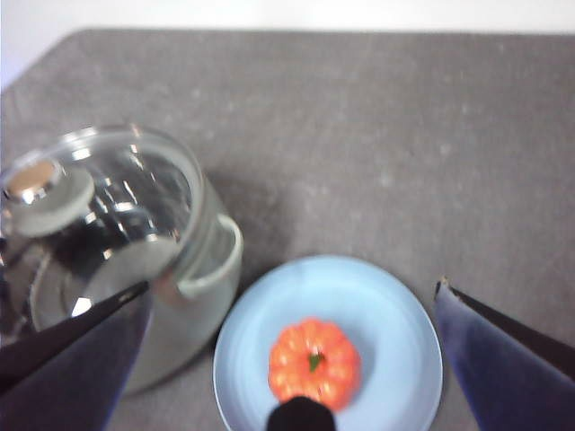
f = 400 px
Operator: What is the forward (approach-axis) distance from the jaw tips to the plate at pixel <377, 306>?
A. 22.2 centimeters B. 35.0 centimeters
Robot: A
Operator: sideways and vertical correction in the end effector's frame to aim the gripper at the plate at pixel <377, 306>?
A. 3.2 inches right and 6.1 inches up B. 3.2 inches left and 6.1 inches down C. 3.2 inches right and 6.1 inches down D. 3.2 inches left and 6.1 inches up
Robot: C
